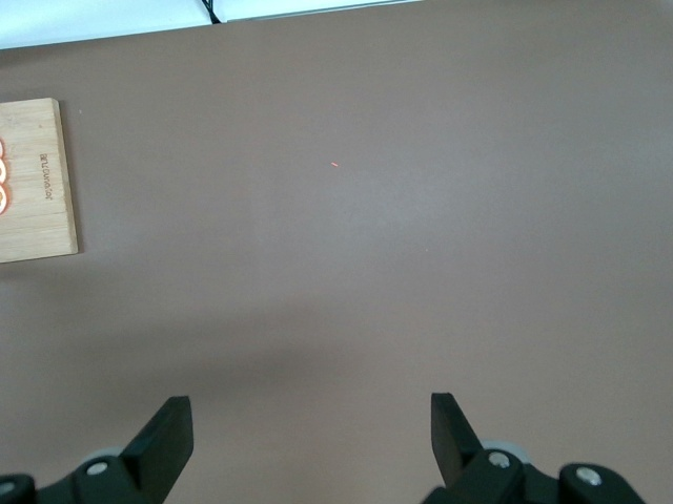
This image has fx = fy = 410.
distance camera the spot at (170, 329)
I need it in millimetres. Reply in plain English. From where the picture was taken, the spot at (170, 329) is about 638 mm away.
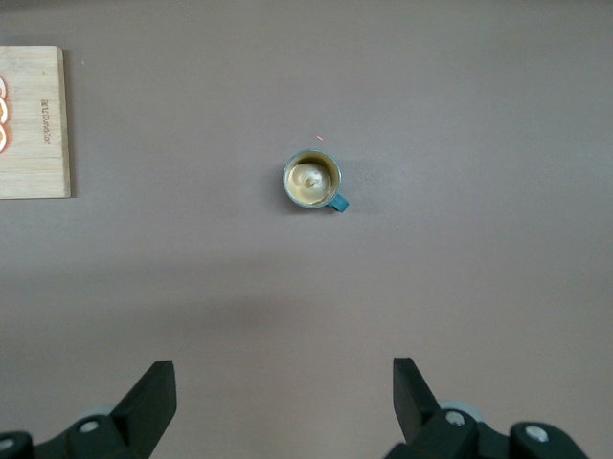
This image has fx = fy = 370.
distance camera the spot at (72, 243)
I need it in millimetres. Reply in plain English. From where the picture was taken, the spot at (72, 243) is about 616 mm away.
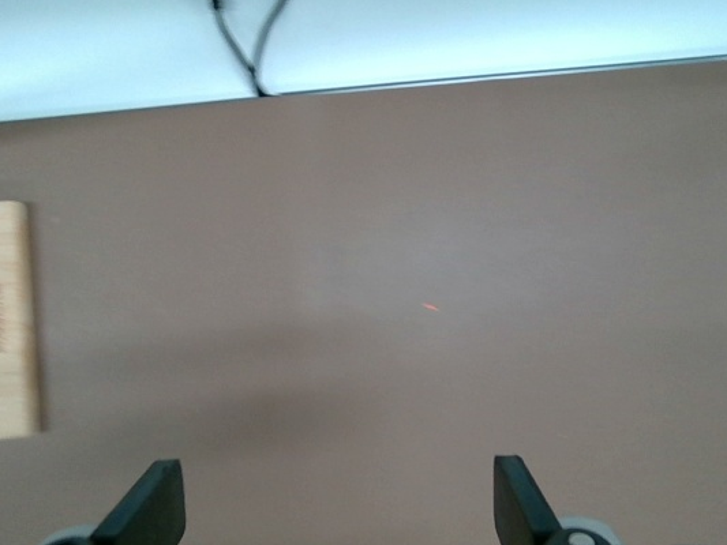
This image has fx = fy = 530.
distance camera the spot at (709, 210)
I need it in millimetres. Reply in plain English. From where the picture was taken, the spot at (709, 210) is about 563 mm away.
